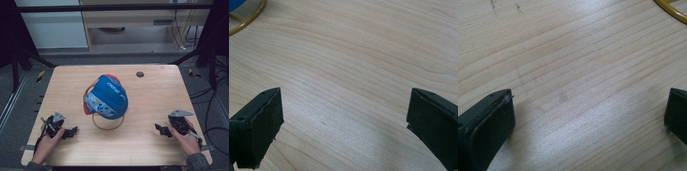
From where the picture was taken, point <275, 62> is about 16.2 centimeters away.
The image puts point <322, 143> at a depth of 12.2 centimeters.
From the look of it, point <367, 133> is 12.7 centimeters from the camera.
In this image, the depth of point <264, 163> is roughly 11.4 centimeters.
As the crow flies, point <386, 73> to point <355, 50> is 4.2 centimeters.
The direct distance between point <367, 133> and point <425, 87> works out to 7.0 centimeters.
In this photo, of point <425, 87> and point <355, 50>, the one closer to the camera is point <425, 87>.
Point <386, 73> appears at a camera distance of 15.5 centimeters.
